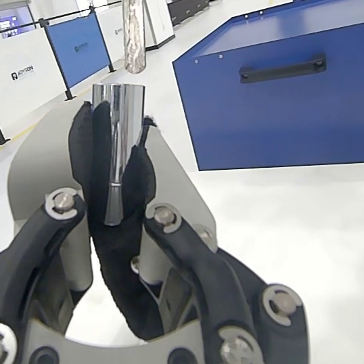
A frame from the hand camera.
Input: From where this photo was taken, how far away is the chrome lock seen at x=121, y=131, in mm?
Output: roughly 112 mm
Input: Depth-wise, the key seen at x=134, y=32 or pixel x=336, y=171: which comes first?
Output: the key seen at x=134, y=32
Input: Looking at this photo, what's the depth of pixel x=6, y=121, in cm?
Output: roughly 344.0 cm
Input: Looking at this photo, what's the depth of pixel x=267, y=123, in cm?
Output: roughly 65.5 cm
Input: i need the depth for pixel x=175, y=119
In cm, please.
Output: roughly 270.9 cm
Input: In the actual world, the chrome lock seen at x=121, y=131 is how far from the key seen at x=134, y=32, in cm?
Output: roughly 3.5 cm
